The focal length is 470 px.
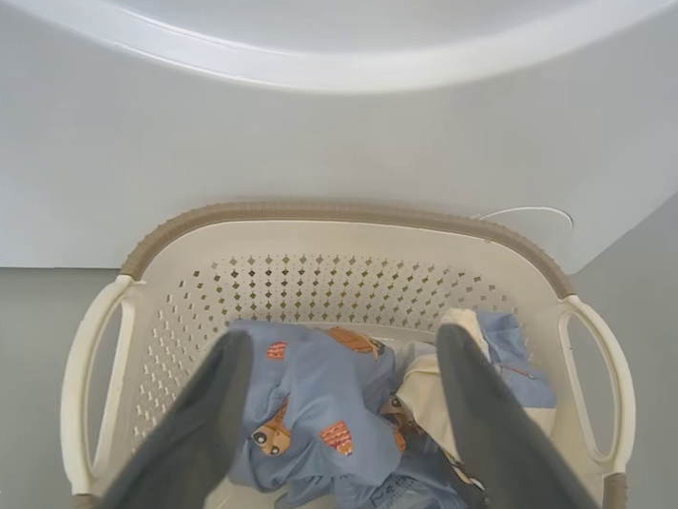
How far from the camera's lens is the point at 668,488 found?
0.386 meters

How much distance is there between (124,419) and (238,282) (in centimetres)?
12.6

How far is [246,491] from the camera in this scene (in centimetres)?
32.9

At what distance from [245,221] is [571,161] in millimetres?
216

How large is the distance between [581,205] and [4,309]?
0.452m

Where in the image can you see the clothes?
(319, 391)

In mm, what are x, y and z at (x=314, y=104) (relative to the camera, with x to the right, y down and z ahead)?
(-13, -78, 246)

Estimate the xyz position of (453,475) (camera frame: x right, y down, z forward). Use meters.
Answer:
(0.072, 0.140, 0.291)

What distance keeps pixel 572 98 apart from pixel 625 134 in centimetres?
5.6

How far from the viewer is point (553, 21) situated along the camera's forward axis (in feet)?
0.728

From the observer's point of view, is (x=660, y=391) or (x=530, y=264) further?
(x=660, y=391)

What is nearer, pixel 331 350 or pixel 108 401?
pixel 108 401

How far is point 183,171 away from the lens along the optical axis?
283 mm

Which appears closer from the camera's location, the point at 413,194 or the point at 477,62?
the point at 477,62

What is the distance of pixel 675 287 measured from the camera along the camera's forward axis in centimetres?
50.2

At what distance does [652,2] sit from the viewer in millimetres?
207

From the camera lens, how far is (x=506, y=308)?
0.337 m

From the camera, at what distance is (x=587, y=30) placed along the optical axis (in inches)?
8.69
